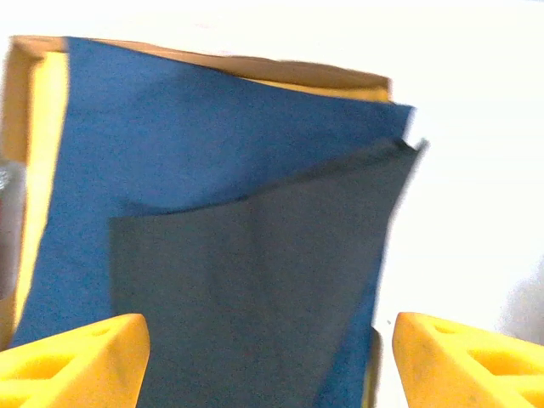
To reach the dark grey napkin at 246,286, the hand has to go left.
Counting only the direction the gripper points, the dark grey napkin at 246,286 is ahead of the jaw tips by 8.2 centimeters.
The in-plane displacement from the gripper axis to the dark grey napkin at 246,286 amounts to 1.2 centimeters to the left and 5.2 centimeters down.
